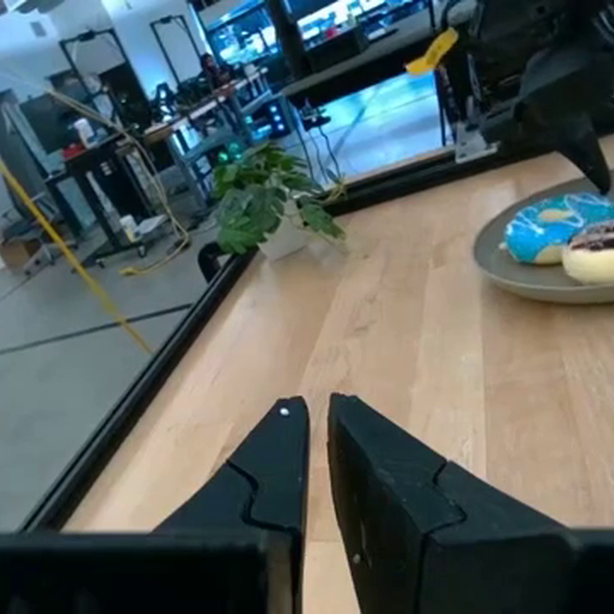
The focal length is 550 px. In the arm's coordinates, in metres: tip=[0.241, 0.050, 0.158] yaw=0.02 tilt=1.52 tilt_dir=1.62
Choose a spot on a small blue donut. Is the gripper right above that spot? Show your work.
Small blue donut: pixel (541, 229)
Going straight down, the gripper lands: below the image
Error right in the image ~ 0.167 m
Error up in the image ~ 0.316 m
Image right, in the arm's axes = (cos(yaw), sin(yaw)) = (cos(0.02), sin(0.02)) = (1.000, 0.020)
Image up, in the arm's axes = (-sin(yaw), cos(yaw)) = (-0.020, 1.000)
Move = error right * image right + error up * image up = 0.167 * (1.000, 0.020) + 0.316 * (-0.020, 1.000) = (0.161, 0.319) m
New position = tip + move = (0.241, 0.050) + (0.161, 0.319) = (0.402, 0.369) m
Distance to move = sqrt(0.161**2 + 0.319**2) = 0.357 m
Lined up (within 0.02 m)? 0.357 >= 0.02, so no
